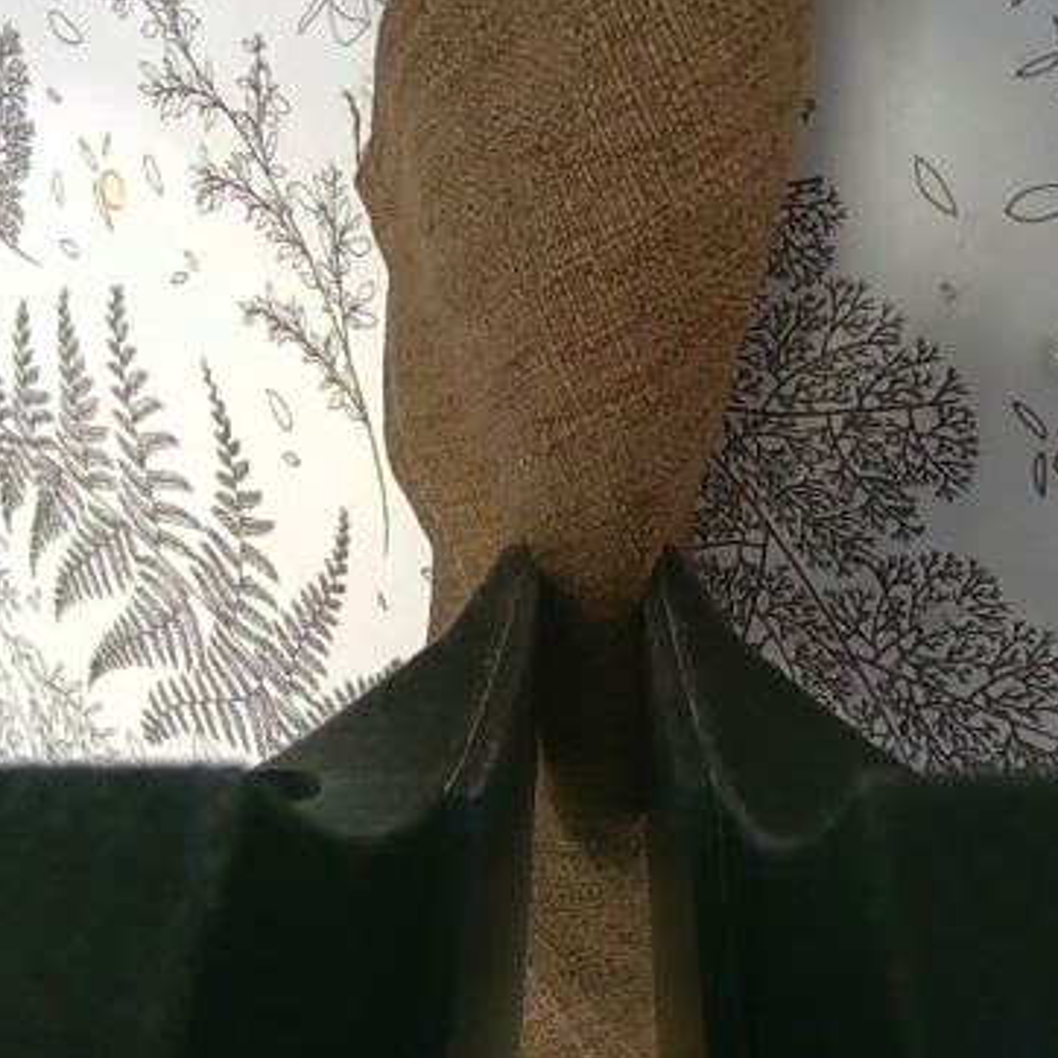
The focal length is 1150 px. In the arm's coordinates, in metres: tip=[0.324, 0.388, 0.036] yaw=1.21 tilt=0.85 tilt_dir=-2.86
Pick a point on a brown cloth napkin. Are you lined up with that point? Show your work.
Brown cloth napkin: pixel (594, 33)
Spot straight below the gripper: (674, 533)
Error right in the image ≈ 0.014 m, after correcting for the viewing angle (in raw pixels, the point is left of the landing spot)
Error up in the image ≈ 0.064 m
Image right, in the arm's axes = (cos(yaw), sin(yaw)) = (cos(1.21), sin(1.21)) = (0.353, 0.936)
Image up, in the arm's axes = (-sin(yaw), cos(yaw)) = (-0.936, 0.353)
Move = error right × image right + error up × image up = 0.014 × (0.353, 0.936) + 0.064 × (-0.936, 0.353) = (-0.055, 0.036) m
New position = tip + move = (0.324, 0.388) + (-0.055, 0.036) = (0.269, 0.424) m
Distance to move = √((-0.055)² + 0.036²) = 0.066 m
Lined up (within 0.02 m)? 0.066 ≥ 0.02, so no
